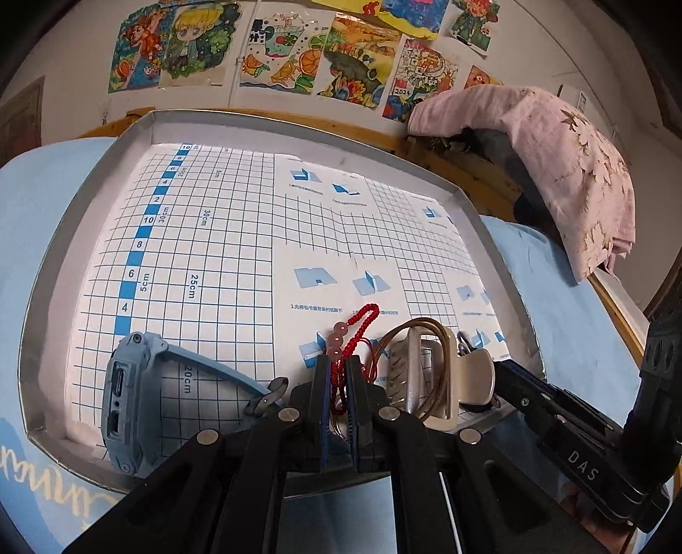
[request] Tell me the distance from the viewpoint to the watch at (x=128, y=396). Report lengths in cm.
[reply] 6.2 centimeters
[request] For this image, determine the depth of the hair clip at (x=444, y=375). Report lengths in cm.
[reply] 12.9 centimeters
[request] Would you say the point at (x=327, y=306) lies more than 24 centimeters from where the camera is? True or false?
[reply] false
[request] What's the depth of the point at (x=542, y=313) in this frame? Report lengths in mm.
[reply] 245 millimeters
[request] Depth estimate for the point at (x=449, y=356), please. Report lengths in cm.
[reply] 13.7 centimeters
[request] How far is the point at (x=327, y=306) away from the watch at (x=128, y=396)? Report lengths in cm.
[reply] 11.5 centimeters
